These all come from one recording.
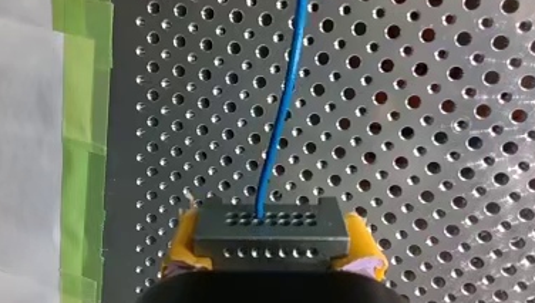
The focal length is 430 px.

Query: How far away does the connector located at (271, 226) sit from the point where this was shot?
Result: Roughly 12.4 centimeters from the viewpoint.
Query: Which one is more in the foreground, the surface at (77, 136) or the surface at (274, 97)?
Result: It's the surface at (274, 97).
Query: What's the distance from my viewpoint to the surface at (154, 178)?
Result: It's 33.5 centimeters away.
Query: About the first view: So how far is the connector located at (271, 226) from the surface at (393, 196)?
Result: Best guess: 18.6 centimeters.
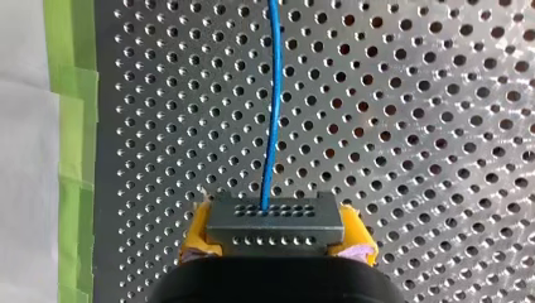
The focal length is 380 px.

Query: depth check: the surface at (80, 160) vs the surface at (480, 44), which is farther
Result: I think the surface at (80, 160).
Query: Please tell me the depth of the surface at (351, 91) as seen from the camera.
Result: Close to 29.7 centimeters.
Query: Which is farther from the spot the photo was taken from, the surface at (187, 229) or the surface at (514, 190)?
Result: The surface at (187, 229) is deeper.
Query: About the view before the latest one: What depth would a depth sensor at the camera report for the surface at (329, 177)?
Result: That's 29.7 centimeters.
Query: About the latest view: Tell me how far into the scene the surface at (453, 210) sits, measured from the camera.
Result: Somewhere near 29.7 centimeters.
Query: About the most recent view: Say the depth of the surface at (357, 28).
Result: Close to 27.9 centimeters.
